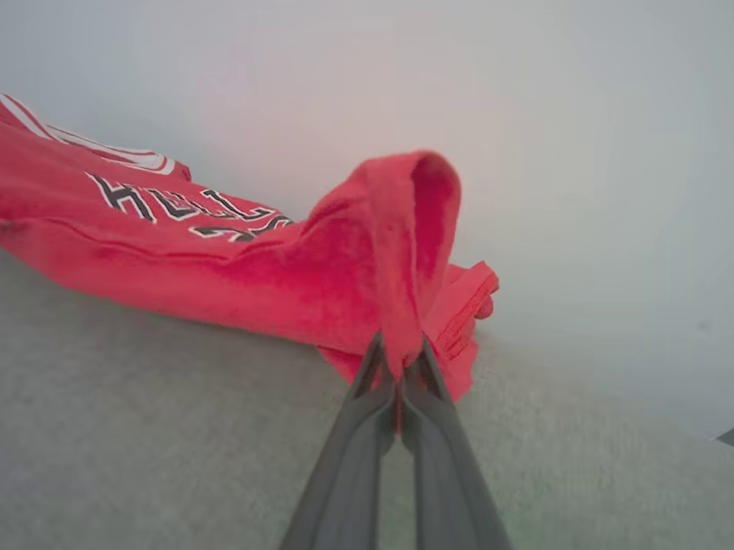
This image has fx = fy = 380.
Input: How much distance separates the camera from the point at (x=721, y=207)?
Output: 25.6 centimeters or so.
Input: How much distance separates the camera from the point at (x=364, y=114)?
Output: 34.6 centimeters or so.
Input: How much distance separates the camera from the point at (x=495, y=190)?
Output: 33.2 centimeters or so.
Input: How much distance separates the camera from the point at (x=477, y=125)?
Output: 30.6 centimeters or so.
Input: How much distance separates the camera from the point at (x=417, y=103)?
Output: 31.8 centimeters or so.
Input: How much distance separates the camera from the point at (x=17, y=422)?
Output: 17.1 centimeters or so.
